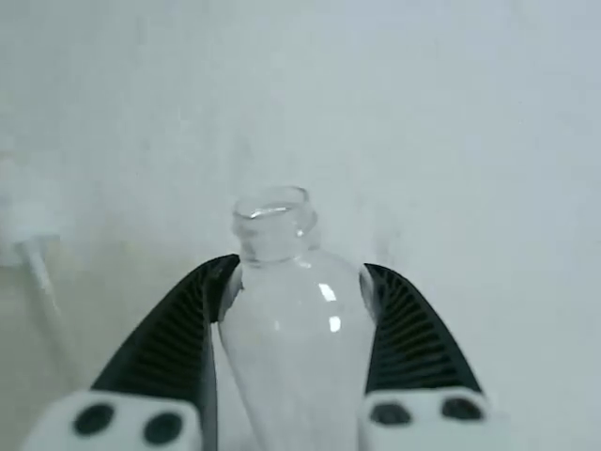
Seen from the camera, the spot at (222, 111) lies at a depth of 24.1 centimeters.
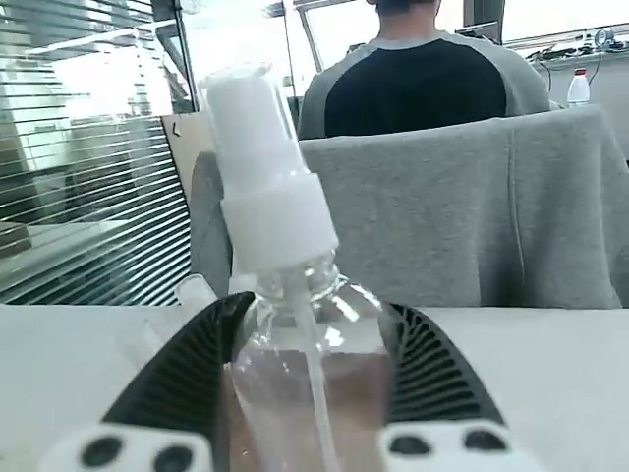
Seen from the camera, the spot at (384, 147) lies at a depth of 47.9 centimeters.
